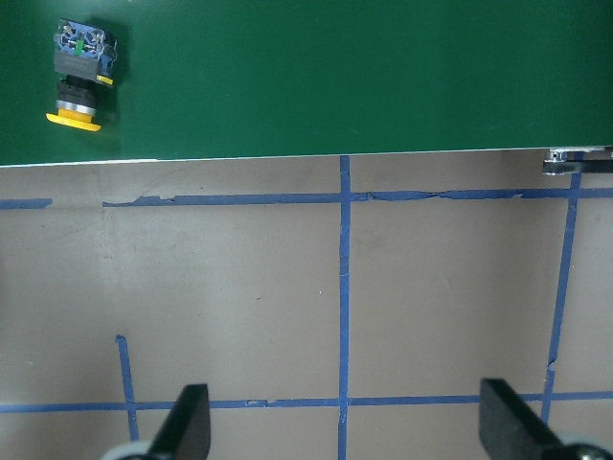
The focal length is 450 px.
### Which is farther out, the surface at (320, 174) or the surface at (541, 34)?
the surface at (320, 174)

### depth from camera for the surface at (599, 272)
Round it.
around 48 cm

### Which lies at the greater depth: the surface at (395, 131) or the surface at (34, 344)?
the surface at (34, 344)

